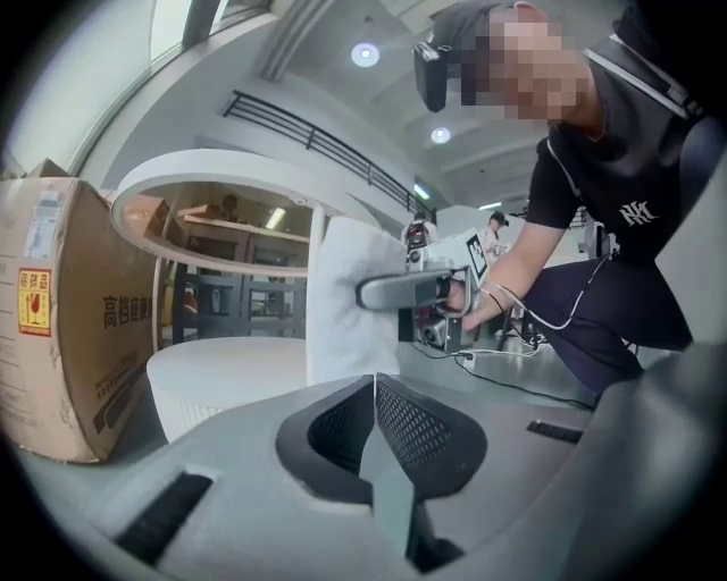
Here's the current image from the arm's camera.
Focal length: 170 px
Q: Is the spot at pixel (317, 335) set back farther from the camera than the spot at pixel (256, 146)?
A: no
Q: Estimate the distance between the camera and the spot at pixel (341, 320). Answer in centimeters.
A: 14.2 cm
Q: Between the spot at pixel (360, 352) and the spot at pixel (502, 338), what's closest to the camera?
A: the spot at pixel (360, 352)
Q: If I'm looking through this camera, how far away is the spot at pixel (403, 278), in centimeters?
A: 15.0 cm
